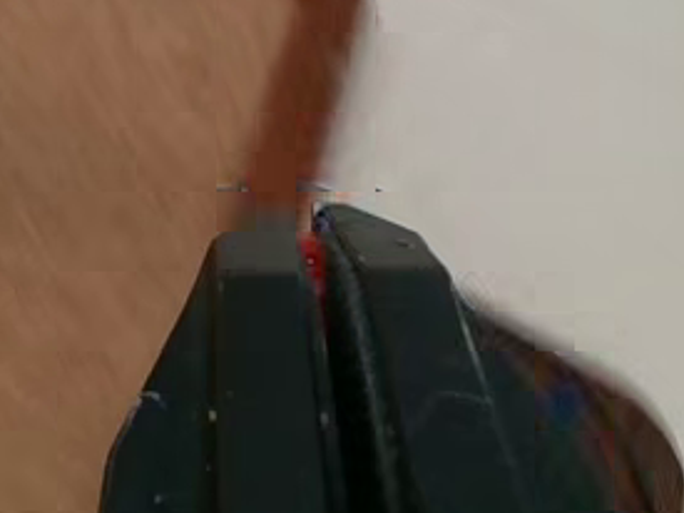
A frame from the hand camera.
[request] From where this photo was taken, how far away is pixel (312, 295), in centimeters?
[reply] 7.7 cm
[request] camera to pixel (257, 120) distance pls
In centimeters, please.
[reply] 23.7 cm
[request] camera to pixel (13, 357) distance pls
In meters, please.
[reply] 0.178 m
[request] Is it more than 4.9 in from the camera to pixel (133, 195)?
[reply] Yes
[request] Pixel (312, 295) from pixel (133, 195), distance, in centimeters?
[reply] 14.1 cm
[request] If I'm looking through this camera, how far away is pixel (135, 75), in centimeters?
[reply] 22.9 cm
